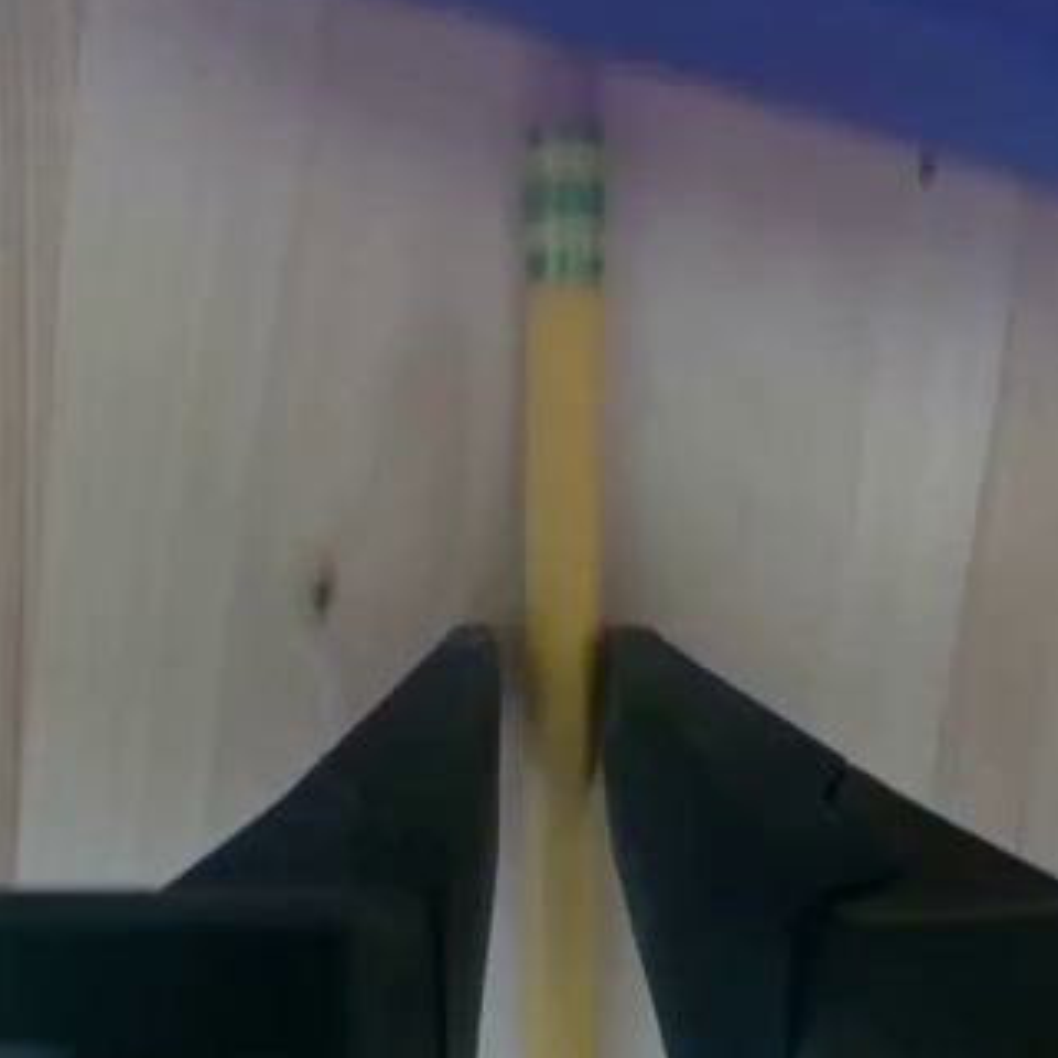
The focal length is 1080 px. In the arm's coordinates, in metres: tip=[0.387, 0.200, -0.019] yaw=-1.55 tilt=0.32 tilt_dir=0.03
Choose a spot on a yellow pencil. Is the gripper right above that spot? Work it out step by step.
Yellow pencil: pixel (560, 454)
Spot straight below the gripper: (548, 703)
Error right in the image ≈ 0.000 m
Error up in the image ≈ 0.025 m
Image right, in the arm's axes = (cos(yaw), sin(yaw)) = (cos(-1.55), sin(-1.55)) = (0.021, -1.000)
Image up, in the arm's axes = (-sin(yaw), cos(yaw)) = (1.000, 0.021)
Move = error right × image right + error up × image up = 0.000 × (0.021, -1.000) + 0.025 × (1.000, 0.021) = (0.025, 0.001) m
New position = tip + move = (0.387, 0.200) + (0.025, 0.001) = (0.412, 0.201) m
Distance to move = √(0.025² + 0.001²) = 0.025 m
Lined up (within 0.02 m)? 0.025 ≥ 0.02, so no
